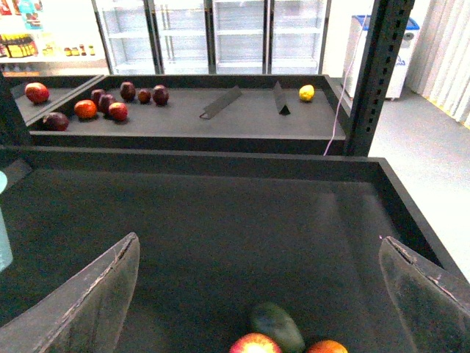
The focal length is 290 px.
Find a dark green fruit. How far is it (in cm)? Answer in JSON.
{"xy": [269, 320], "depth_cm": 45.4}
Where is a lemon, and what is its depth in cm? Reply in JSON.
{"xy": [307, 91], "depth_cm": 136.6}
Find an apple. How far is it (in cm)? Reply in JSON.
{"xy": [37, 92], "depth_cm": 136.0}
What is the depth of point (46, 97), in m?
1.40
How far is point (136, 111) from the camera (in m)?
1.31
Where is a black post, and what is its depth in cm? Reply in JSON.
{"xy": [391, 14], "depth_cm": 62.6}
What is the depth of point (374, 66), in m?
0.70
